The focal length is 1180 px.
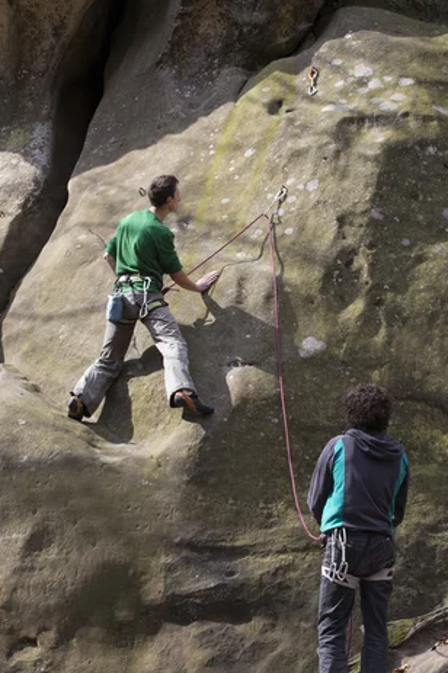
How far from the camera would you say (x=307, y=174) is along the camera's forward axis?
8870mm

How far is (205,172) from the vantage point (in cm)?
945

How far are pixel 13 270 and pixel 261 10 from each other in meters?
3.09

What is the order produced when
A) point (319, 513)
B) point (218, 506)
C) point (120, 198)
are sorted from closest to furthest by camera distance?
point (319, 513), point (218, 506), point (120, 198)

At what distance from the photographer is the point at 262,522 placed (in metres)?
7.57

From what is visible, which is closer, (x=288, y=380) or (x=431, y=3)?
(x=288, y=380)

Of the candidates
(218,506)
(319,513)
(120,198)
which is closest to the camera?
(319,513)

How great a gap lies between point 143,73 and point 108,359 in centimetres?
345

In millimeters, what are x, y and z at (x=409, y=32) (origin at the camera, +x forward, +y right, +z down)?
(9799, 1540, -2517)

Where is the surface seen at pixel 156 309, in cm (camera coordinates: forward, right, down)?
(802, -46, -18)

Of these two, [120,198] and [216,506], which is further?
[120,198]

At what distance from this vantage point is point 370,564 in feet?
20.2

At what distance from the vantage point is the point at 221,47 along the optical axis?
34.0 ft

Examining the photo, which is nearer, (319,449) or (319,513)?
(319,513)

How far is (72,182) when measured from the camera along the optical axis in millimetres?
10068

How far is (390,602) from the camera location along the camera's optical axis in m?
7.35

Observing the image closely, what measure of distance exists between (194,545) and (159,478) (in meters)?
0.50

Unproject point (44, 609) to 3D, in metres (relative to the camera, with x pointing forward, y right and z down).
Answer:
(7.38, -1.13, 1.71)

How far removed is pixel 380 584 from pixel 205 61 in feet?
18.6

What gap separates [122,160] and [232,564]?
13.1 ft

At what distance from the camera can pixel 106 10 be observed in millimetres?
11116

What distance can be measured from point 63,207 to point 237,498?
3844 mm

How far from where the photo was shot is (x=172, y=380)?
7.76 metres
